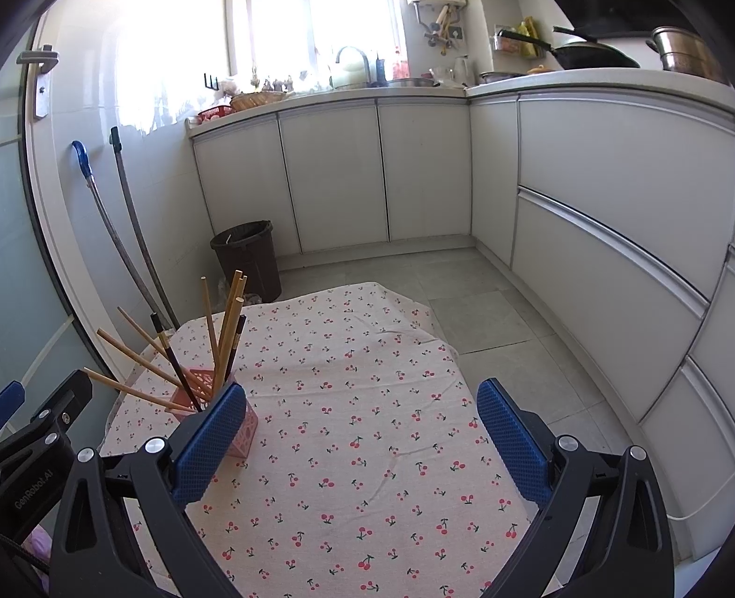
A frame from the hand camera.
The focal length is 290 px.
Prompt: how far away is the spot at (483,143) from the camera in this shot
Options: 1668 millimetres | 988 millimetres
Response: 988 millimetres

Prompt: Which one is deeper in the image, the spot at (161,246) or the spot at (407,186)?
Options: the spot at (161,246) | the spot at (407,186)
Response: the spot at (407,186)

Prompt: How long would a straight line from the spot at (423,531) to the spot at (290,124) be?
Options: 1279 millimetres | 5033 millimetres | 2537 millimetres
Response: 1279 millimetres

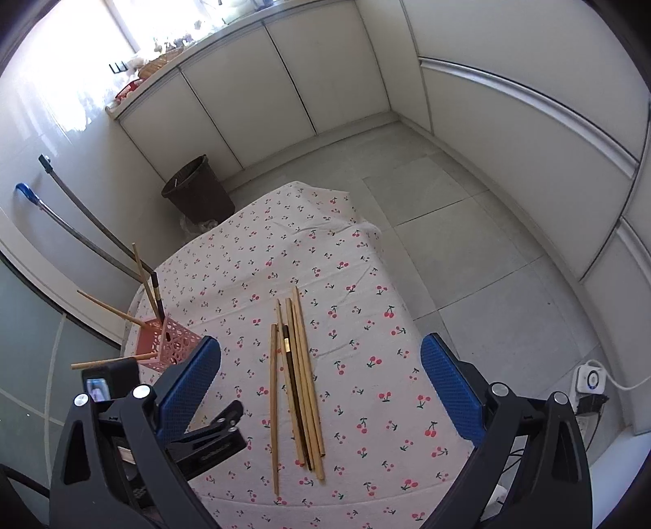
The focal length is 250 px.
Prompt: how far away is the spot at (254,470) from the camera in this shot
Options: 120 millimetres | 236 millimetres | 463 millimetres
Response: 236 millimetres

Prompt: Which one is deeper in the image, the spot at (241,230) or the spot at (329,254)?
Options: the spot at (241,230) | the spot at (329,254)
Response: the spot at (241,230)

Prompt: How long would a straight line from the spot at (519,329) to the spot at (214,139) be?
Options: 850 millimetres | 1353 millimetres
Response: 1353 millimetres

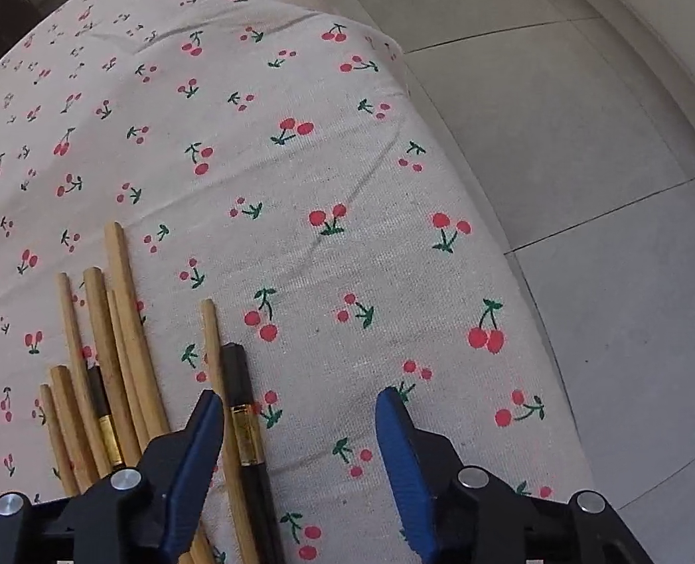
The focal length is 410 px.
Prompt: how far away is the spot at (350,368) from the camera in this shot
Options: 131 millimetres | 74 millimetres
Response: 131 millimetres

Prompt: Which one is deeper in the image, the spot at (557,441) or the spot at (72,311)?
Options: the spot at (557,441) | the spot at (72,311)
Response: the spot at (72,311)

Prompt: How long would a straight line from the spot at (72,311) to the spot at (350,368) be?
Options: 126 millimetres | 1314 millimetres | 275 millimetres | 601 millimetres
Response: 126 millimetres

